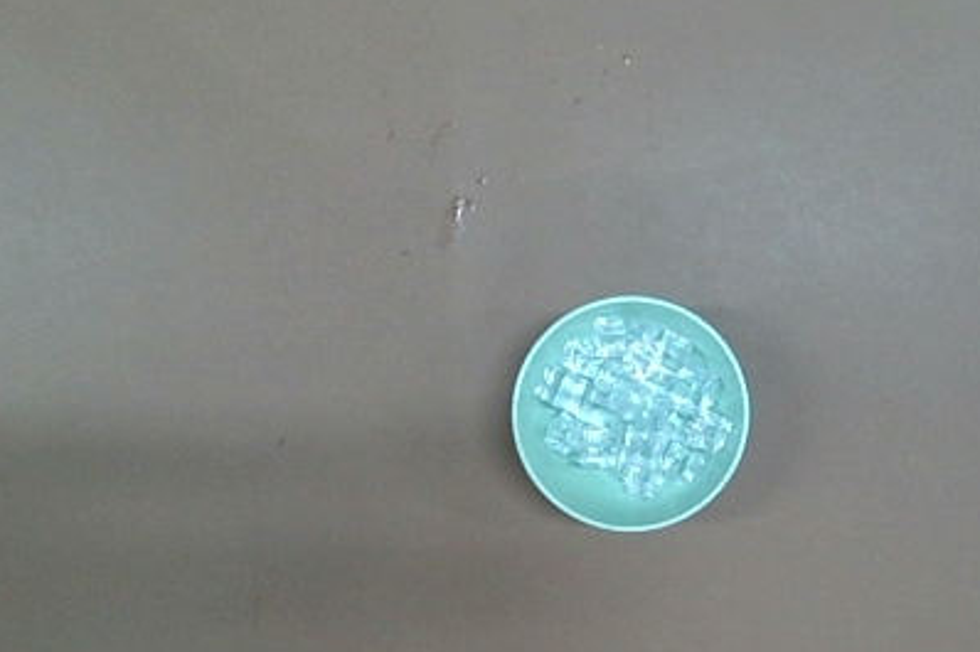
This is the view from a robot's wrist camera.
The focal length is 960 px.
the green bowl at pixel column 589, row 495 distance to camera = 570 millimeters
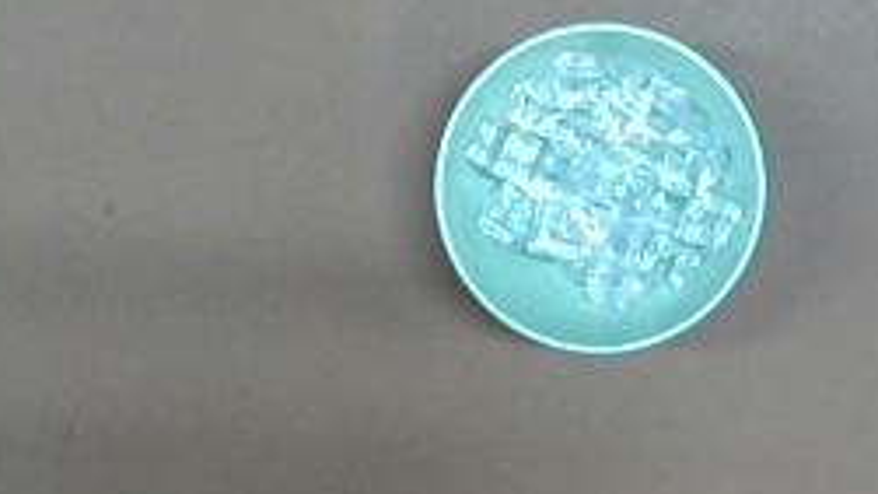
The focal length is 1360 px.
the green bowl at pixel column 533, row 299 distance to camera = 582 millimeters
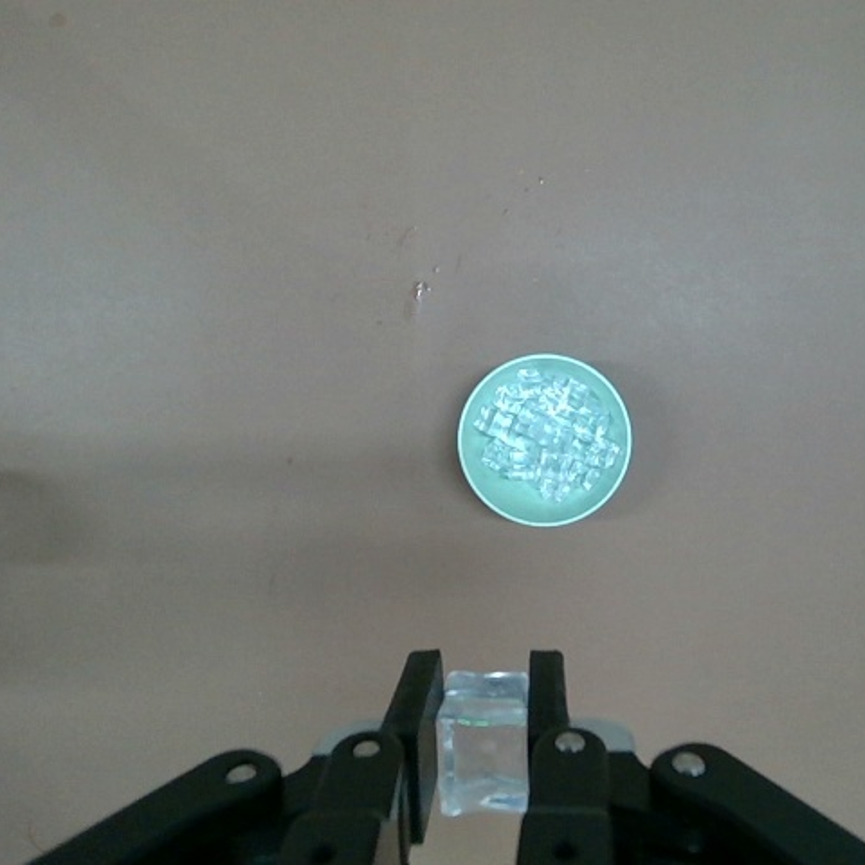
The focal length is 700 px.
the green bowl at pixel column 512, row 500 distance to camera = 570 millimeters
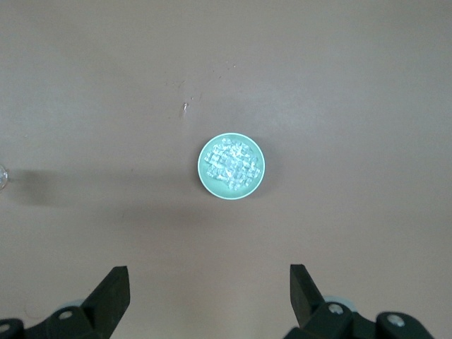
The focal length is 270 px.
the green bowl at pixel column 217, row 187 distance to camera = 578 millimeters
